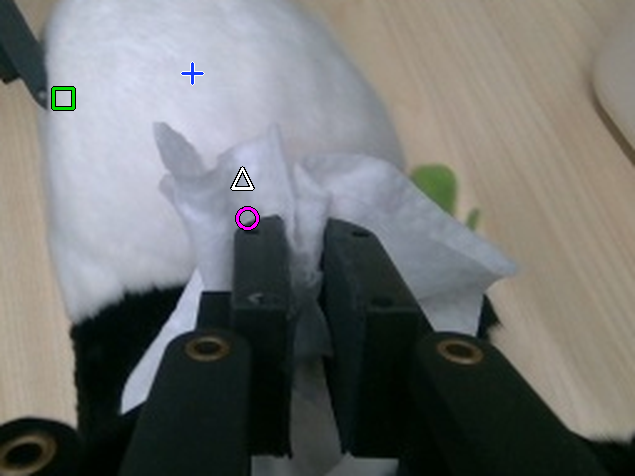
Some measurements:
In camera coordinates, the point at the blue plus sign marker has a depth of fourteen centimetres.
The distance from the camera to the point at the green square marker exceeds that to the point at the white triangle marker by three centimetres.
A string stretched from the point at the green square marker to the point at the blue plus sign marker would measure four centimetres.
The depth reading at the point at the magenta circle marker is eleven centimetres.
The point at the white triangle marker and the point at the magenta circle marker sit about one centimetre from each other.
